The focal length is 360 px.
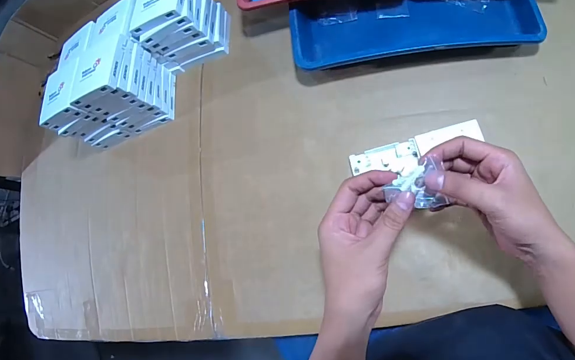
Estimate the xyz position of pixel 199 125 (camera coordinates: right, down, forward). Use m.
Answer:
(-0.145, -0.090, 0.574)

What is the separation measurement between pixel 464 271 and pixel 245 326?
310 millimetres

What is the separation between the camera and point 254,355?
126.5 cm

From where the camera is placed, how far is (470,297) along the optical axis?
0.38 m

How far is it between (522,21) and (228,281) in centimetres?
57.9

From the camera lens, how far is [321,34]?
519 mm

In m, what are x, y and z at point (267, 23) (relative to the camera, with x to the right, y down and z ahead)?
(-0.046, -0.258, 0.562)

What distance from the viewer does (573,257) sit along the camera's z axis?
0.25m

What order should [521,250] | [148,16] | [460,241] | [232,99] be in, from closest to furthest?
[521,250] < [460,241] < [148,16] < [232,99]

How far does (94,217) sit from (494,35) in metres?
0.73

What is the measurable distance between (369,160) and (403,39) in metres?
0.18

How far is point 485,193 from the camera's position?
268mm

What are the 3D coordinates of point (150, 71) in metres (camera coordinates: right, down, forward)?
(-0.225, -0.178, 0.534)

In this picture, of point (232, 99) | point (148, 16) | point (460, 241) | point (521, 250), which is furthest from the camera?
point (232, 99)

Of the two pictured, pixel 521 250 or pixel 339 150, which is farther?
pixel 339 150

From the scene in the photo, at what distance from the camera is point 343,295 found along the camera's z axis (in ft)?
1.01

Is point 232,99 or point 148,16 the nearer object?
point 148,16

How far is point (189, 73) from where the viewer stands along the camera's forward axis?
605 millimetres

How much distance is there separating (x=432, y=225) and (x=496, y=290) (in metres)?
0.12

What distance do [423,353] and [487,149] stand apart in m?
0.22

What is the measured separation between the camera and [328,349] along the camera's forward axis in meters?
0.31

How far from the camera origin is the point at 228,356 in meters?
1.28
